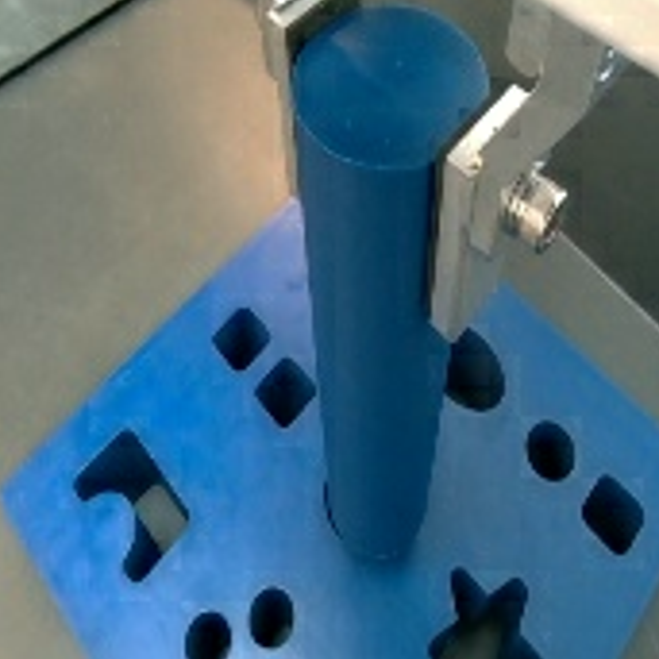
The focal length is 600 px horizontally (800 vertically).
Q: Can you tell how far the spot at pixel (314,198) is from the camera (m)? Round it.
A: around 0.13m
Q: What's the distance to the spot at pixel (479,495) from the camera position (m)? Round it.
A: around 0.26m
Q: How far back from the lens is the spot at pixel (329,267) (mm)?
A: around 135mm
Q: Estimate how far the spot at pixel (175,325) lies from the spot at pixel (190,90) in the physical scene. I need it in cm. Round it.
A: around 21cm
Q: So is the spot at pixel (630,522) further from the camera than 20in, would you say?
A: no
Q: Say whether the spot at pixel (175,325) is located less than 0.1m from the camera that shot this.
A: no
